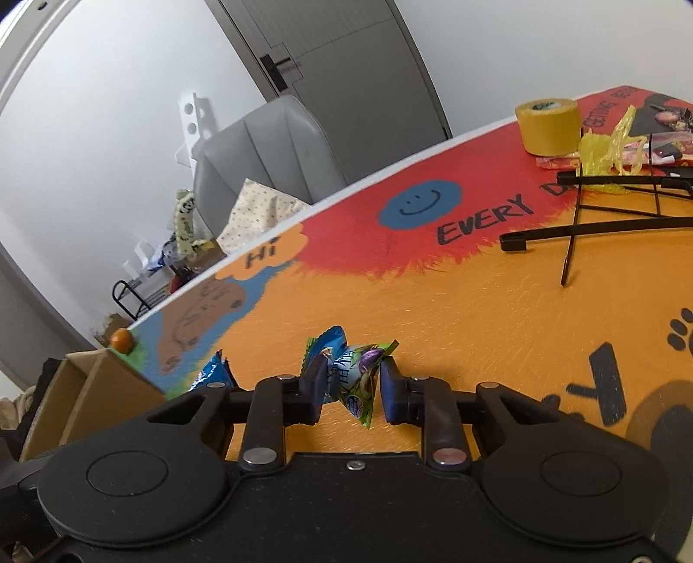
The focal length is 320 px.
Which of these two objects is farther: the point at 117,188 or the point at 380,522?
the point at 117,188

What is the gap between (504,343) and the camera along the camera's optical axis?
0.597ft

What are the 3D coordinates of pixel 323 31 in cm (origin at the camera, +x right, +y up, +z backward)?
(-17.0, 136.1, -133.5)

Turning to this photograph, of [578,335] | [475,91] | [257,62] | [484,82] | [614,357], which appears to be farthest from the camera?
[257,62]

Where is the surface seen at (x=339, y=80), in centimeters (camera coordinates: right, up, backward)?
(-8.9, 113.1, -152.4)

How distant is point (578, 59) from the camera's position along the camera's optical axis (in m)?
0.495

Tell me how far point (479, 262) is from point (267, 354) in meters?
0.195

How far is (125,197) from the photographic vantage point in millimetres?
1645

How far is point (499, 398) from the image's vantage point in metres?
0.083

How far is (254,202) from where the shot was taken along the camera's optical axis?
3.006ft

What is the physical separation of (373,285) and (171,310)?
357 mm

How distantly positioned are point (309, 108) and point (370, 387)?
5.930 feet

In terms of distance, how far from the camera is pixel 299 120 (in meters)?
0.809

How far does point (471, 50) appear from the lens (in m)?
0.960

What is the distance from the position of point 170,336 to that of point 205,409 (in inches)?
15.15

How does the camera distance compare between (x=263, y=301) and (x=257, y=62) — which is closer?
(x=263, y=301)

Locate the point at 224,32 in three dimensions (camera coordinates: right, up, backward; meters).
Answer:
(-0.703, 1.358, -1.226)

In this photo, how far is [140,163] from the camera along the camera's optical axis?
1.554 m

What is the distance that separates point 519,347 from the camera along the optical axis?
17.5cm

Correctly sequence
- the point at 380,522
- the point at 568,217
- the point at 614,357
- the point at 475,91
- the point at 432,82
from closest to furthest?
the point at 380,522
the point at 614,357
the point at 568,217
the point at 475,91
the point at 432,82

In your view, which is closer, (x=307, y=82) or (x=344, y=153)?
(x=307, y=82)

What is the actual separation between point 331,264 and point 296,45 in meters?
1.657

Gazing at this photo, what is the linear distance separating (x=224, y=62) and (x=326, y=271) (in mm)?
1714
